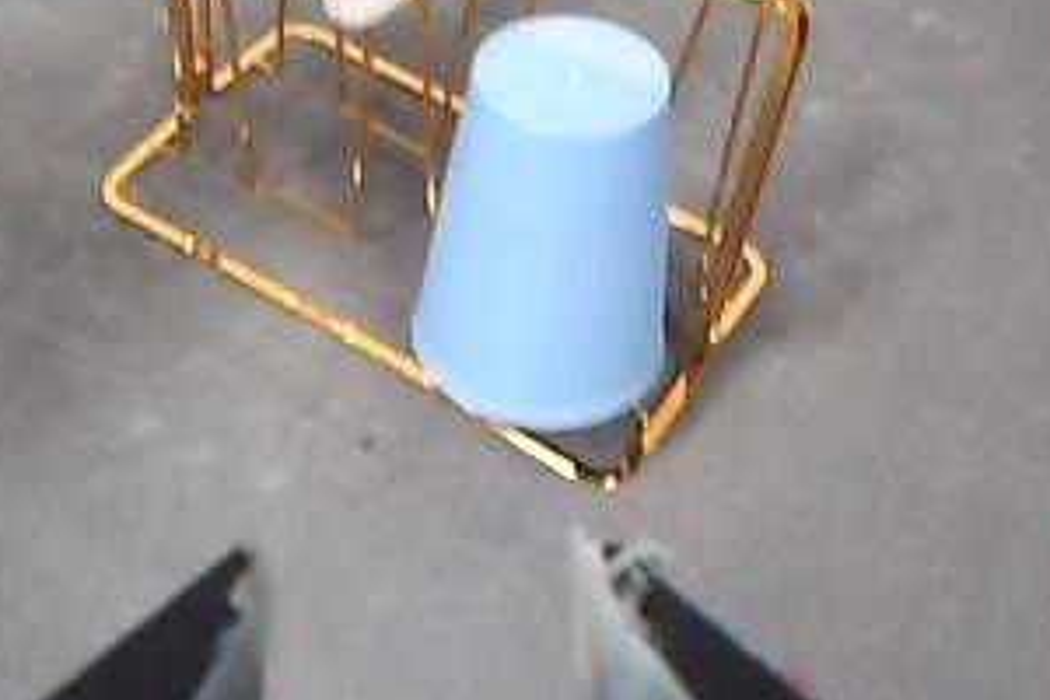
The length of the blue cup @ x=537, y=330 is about 12.4 cm.
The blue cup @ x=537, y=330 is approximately 6.7 cm in width.
